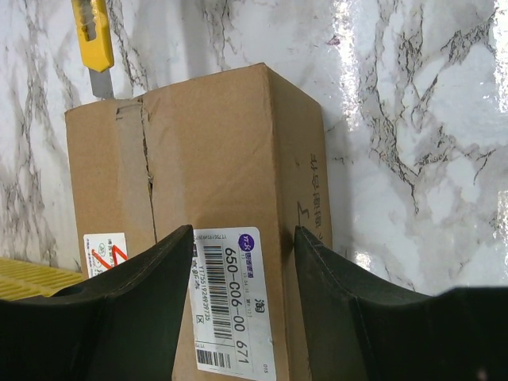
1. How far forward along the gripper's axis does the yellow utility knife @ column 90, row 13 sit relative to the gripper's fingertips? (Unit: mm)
117mm.
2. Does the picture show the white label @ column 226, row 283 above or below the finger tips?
Below.
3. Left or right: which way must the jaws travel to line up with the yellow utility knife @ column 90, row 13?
Left.
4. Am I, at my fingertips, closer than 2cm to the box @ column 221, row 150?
No.
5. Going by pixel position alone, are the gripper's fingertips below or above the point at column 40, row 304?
Above.
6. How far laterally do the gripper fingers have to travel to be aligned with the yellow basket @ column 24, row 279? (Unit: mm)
Left: 240mm.
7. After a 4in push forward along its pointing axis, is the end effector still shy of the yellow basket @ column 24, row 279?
No.
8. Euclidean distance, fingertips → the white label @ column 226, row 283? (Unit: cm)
2.6cm.
